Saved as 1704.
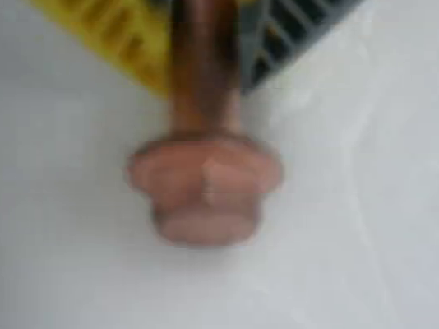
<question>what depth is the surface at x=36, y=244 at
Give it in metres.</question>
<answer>Somewhere near 0.116 m.</answer>
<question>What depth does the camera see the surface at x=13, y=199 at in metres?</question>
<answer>I'd say 0.112 m.</answer>
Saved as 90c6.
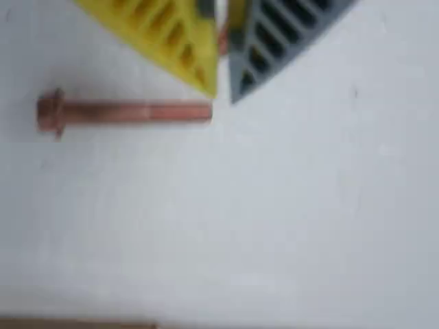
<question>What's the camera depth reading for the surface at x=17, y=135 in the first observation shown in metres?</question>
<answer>0.106 m from the camera.</answer>
